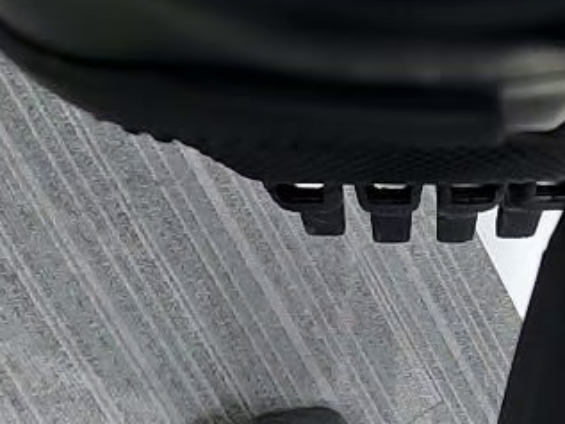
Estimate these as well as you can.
**Tell me the distance from the viewpoint to the surface at column 204, row 376.
Options: 587 mm | 1024 mm**
587 mm

**How far does the surface at column 359, row 373 lie from the point of view of this shot?
Options: 608 mm | 368 mm**
608 mm

**Which is more close to camera, the surface at column 437, row 262 or the surface at column 371, row 134?
Options: the surface at column 437, row 262 | the surface at column 371, row 134**
the surface at column 371, row 134

**Distance of the surface at column 171, row 380 from the lens?
Options: 582 mm | 249 mm | 163 mm | 381 mm**
582 mm

**How far back from the lens is the surface at column 373, row 255?
Options: 381 mm | 647 mm**
647 mm

**Could you check if the surface at column 189, row 298 is closer to the camera than 1100 mm?
Options: Yes | No**
Yes

